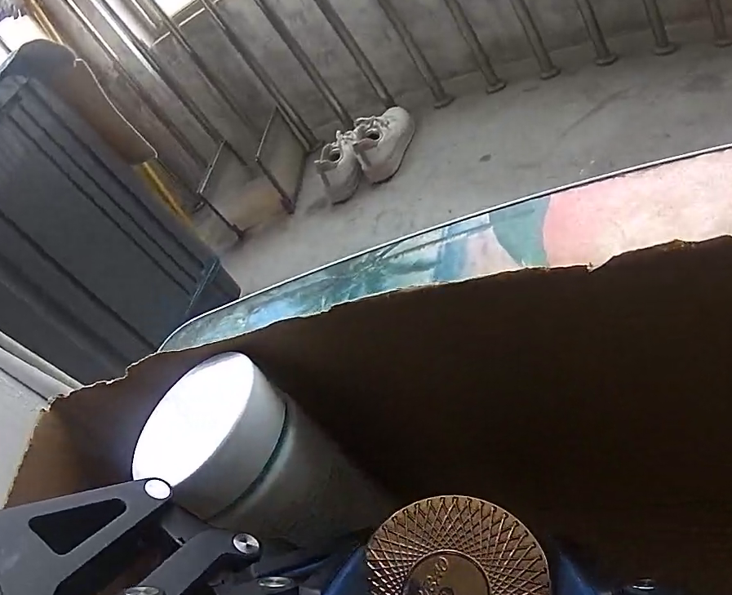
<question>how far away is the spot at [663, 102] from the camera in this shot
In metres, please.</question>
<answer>1.098 meters or so.</answer>
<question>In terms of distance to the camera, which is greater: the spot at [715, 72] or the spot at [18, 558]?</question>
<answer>It would be the spot at [715, 72].</answer>
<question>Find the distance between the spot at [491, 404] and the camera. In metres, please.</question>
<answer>Around 0.162 meters.</answer>
